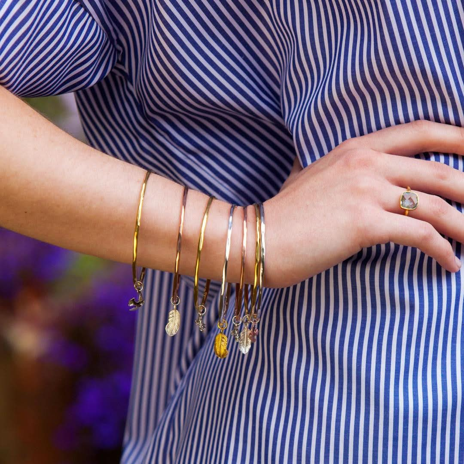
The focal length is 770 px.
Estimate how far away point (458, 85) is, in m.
0.43
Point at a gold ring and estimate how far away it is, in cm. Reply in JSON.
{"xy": [409, 201], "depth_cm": 44.0}
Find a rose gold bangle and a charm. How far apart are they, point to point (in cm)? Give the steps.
Rose gold bangle: pixel (177, 277), depth ≈ 46.5 cm
Charm: pixel (200, 318), depth ≈ 47.2 cm
Difference in the image plane ≈ 2.9 cm
Depth difference = 47.2 − 46.5 = 0.7 cm
Straight-line distance = √(difference in the image plane² + depth difference²) = √(2.9² + 0.7²) = 3.0 cm
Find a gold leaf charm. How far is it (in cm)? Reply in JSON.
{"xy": [221, 345], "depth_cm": 46.7}
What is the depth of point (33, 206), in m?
0.43
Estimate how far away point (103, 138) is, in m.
0.57
